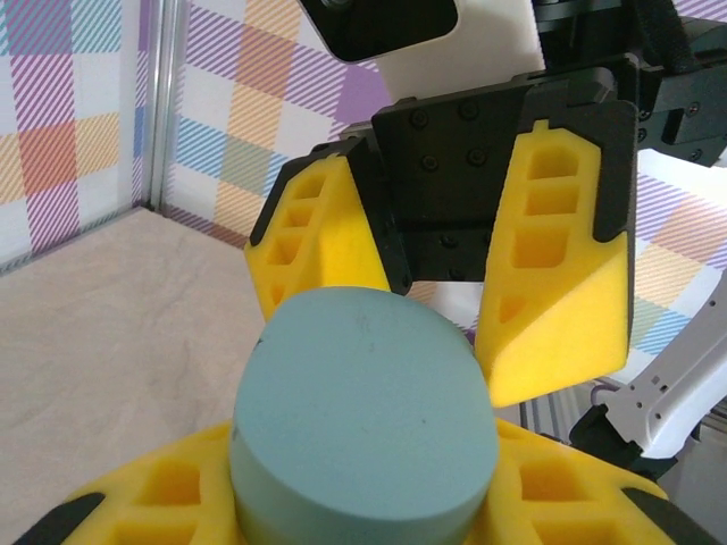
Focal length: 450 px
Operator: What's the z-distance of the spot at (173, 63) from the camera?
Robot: The depth is 72 centimetres.
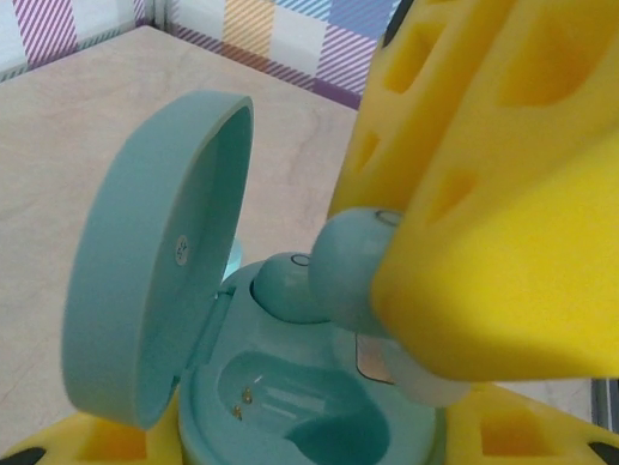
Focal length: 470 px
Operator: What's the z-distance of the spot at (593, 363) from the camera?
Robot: The depth is 4 centimetres.
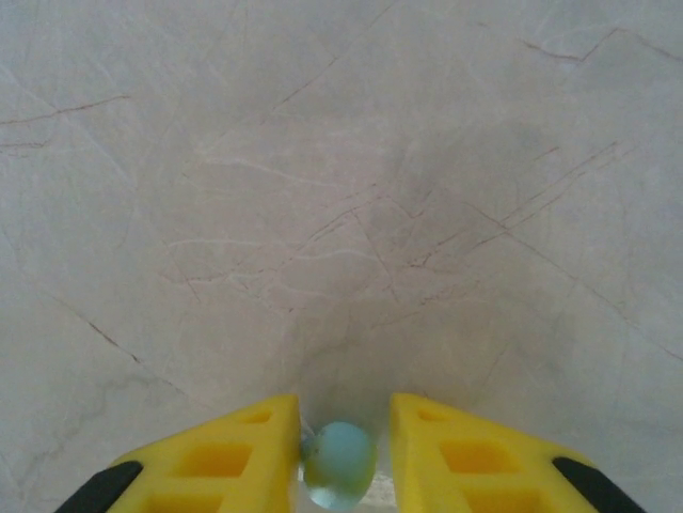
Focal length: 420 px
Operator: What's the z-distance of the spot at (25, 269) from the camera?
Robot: The depth is 11 centimetres.
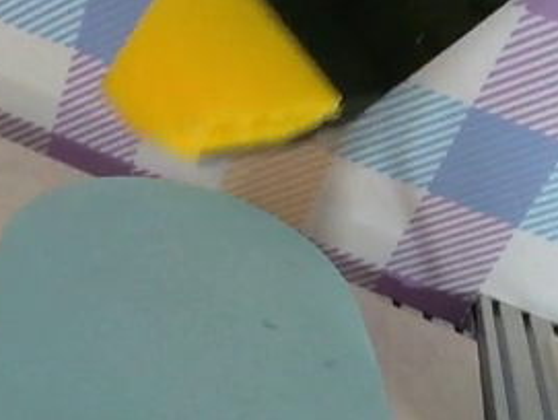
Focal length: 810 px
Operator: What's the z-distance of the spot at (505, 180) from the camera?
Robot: The depth is 75 centimetres.
